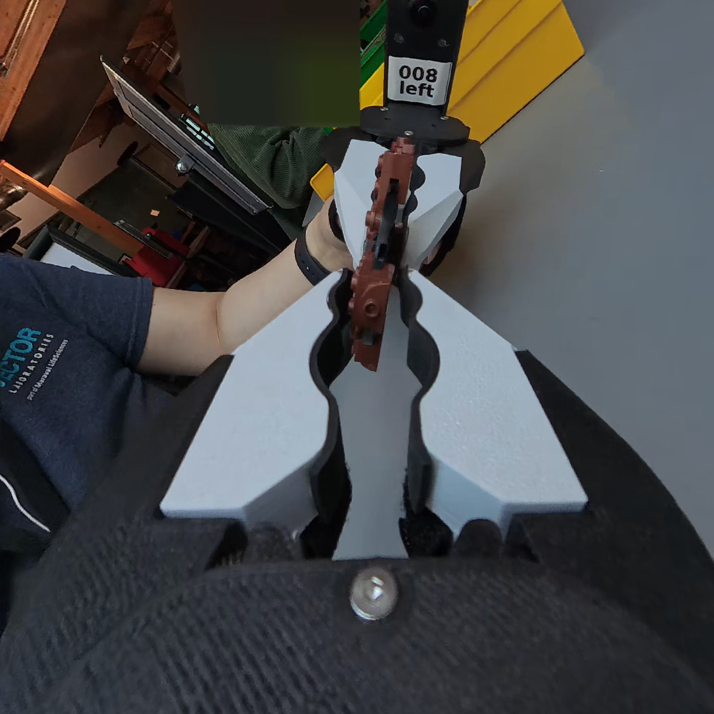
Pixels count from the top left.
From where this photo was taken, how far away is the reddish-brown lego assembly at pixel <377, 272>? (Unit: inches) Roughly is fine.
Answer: 5
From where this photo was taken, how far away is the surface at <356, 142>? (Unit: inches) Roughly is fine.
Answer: 9
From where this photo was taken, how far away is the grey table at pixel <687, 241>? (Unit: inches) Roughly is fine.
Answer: 7
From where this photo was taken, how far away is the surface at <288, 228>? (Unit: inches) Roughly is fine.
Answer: 45
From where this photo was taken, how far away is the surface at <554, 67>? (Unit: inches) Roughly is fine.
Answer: 13
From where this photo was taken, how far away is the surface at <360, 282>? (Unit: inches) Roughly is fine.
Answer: 5
